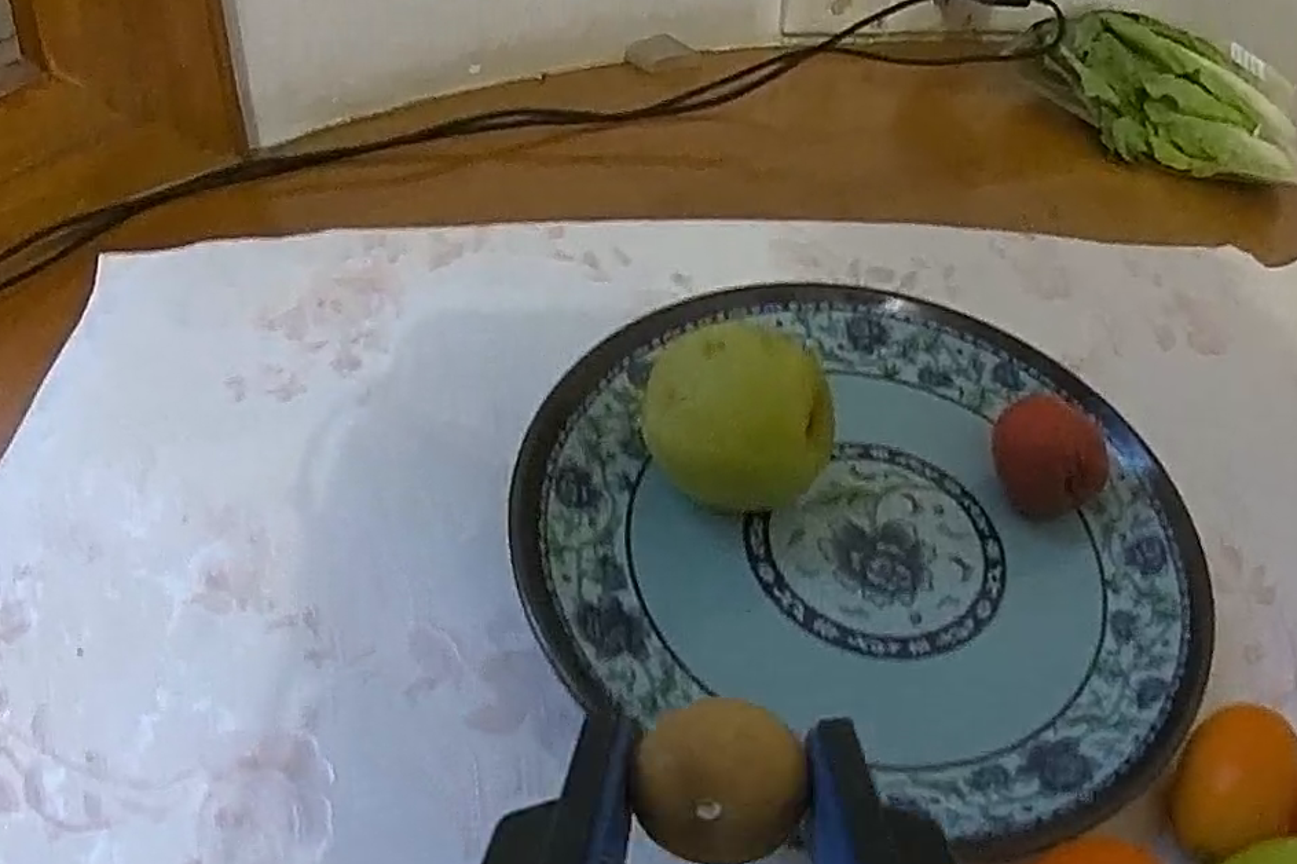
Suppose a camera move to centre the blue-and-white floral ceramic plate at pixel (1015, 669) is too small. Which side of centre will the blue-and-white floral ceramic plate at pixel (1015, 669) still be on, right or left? Right
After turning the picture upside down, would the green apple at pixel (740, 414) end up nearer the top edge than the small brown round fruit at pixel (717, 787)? No
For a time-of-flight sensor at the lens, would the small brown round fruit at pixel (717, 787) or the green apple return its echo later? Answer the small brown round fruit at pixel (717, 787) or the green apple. The green apple
